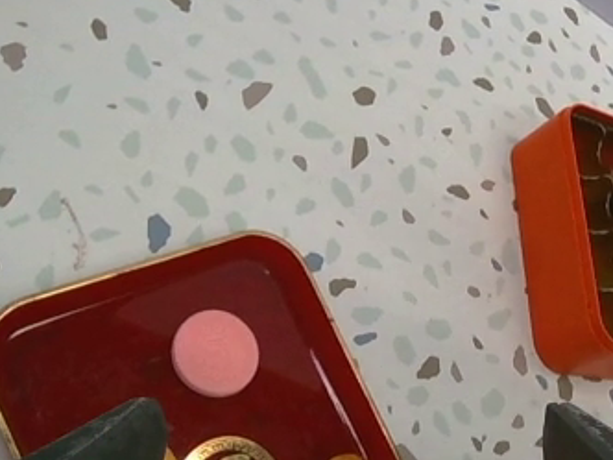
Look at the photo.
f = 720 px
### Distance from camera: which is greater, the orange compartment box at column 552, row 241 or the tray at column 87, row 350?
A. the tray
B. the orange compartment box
B

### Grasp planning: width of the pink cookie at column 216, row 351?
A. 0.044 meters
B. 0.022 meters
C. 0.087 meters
A

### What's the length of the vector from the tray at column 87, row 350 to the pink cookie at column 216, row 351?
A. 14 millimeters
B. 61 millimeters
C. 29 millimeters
B

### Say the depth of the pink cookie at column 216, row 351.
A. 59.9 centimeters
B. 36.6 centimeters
B

